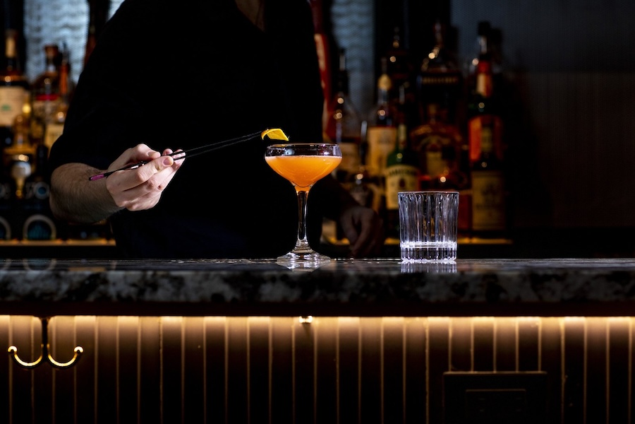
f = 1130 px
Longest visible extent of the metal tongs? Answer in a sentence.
It measures roughly 0.7 feet.
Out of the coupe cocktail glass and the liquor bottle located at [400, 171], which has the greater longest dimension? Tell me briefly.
Looks like the liquor bottle.
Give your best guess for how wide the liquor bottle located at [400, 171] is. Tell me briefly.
About 0.2 feet, judging by the image.
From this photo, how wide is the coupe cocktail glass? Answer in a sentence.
I'd say 0.3 feet.
